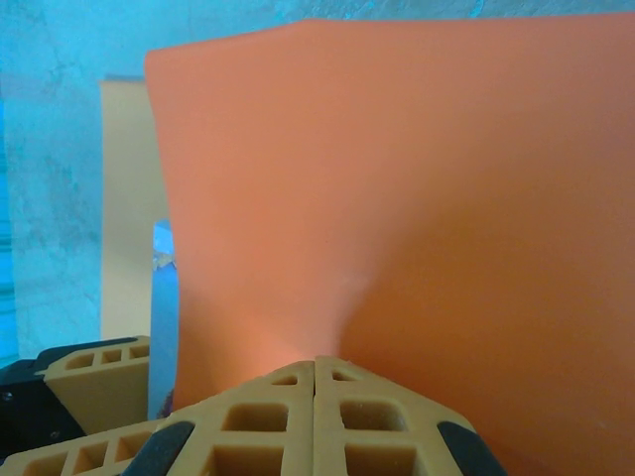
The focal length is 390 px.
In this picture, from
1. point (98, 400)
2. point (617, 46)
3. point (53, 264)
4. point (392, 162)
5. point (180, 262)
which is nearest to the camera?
point (617, 46)

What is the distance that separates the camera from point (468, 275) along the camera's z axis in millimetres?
80

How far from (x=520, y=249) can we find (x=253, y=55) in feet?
0.259

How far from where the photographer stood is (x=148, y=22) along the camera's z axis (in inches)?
10.51

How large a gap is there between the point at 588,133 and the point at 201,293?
4.48 inches

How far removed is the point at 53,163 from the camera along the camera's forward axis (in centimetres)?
40.6

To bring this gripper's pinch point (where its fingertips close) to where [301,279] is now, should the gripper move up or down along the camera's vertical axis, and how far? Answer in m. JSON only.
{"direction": "up", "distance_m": 0.022}

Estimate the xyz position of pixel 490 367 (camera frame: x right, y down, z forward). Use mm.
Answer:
(36, 27, 79)

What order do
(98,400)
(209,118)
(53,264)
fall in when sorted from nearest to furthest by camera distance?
(209,118) < (98,400) < (53,264)

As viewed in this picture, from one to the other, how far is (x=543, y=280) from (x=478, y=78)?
0.132 ft

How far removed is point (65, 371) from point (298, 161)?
135mm

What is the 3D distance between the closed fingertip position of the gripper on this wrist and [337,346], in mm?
10

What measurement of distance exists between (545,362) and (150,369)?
5.66 inches

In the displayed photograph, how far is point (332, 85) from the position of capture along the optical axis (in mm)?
90

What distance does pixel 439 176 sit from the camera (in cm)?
8.1

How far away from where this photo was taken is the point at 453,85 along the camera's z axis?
77mm

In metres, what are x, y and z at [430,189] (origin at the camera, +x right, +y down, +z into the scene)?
(0.024, -0.010, 0.082)

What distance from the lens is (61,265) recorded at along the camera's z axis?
417 mm

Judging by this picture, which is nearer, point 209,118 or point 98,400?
point 209,118

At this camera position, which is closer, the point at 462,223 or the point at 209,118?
the point at 462,223

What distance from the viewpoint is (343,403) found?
0.071m

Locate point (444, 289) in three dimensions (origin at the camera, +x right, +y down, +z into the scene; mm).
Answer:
(28, 11, 83)

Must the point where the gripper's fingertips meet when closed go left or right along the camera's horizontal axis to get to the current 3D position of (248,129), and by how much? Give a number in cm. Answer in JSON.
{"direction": "left", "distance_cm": 1.9}

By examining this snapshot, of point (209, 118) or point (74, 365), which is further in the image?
point (74, 365)

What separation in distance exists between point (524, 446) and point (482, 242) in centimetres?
4.2

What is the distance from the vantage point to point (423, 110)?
81 mm

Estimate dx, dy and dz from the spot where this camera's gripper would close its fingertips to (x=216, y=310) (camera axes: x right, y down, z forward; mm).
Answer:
(-33, -9, 35)
